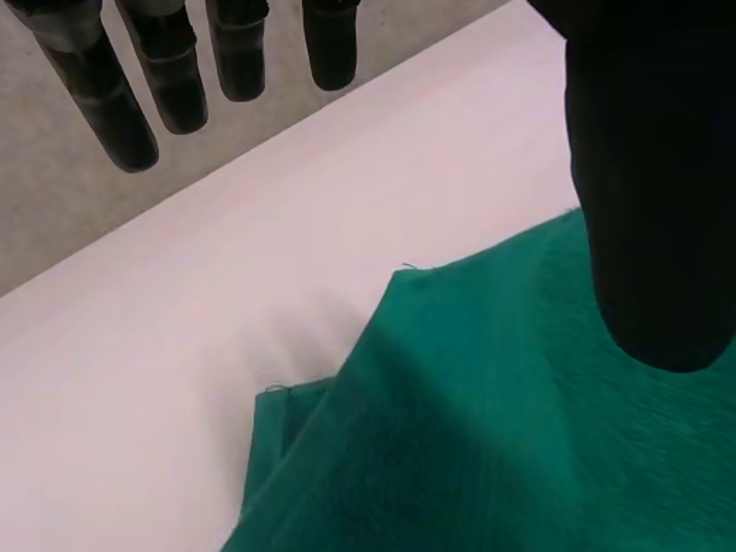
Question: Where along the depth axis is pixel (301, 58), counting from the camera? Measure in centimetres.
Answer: 67.1

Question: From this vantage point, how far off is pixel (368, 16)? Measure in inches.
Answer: 27.1

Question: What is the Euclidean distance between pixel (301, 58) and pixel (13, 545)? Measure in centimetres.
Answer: 57.4

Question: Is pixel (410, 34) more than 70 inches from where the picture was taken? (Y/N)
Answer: N

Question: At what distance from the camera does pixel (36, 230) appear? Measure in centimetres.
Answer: 61.6

